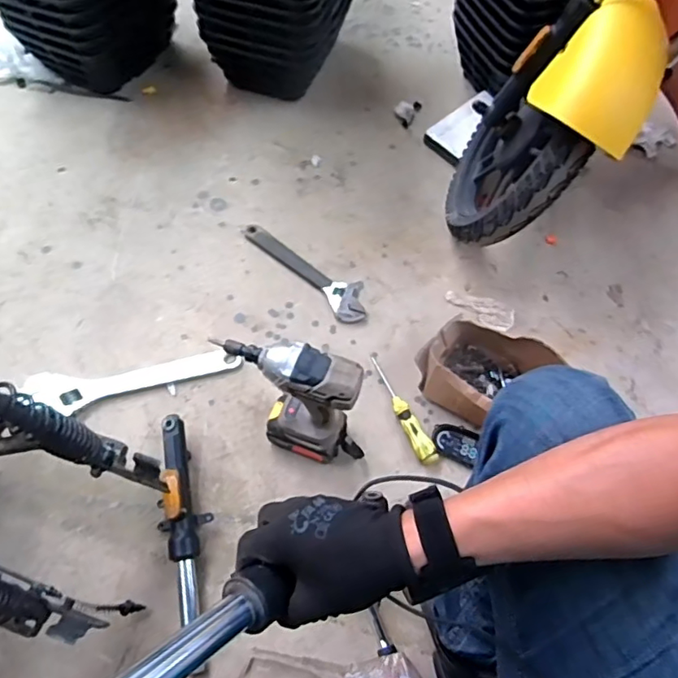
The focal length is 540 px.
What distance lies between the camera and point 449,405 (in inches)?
34.02

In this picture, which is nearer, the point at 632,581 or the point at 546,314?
the point at 632,581

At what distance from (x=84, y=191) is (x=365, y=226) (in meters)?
0.561

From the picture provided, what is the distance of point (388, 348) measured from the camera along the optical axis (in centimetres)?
94.8

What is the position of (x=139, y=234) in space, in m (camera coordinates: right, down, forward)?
(-0.382, -0.194, 1.054)

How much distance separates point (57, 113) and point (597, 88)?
1047 millimetres

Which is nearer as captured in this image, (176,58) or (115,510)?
(115,510)

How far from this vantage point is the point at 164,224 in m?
1.078

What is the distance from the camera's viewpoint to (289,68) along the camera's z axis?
1.190m

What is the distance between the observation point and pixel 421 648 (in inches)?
27.60

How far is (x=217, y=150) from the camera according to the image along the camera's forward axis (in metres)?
1.192

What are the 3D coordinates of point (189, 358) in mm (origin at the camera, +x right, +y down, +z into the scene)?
(-257, 38, 926)

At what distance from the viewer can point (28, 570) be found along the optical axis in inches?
29.52

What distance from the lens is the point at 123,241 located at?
3.408ft

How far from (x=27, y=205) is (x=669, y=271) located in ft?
4.086

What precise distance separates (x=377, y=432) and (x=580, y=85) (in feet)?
1.837

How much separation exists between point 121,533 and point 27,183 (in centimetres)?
74.7

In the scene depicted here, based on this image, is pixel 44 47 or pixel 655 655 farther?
pixel 44 47

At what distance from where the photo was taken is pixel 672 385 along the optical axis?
0.938m

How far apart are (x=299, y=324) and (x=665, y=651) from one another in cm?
72.0

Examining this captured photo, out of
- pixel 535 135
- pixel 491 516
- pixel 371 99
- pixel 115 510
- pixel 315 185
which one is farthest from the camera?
pixel 371 99

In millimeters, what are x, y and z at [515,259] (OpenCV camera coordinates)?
(336, -146, 1063)

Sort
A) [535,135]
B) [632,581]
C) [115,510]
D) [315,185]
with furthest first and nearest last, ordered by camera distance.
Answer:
[315,185]
[535,135]
[115,510]
[632,581]
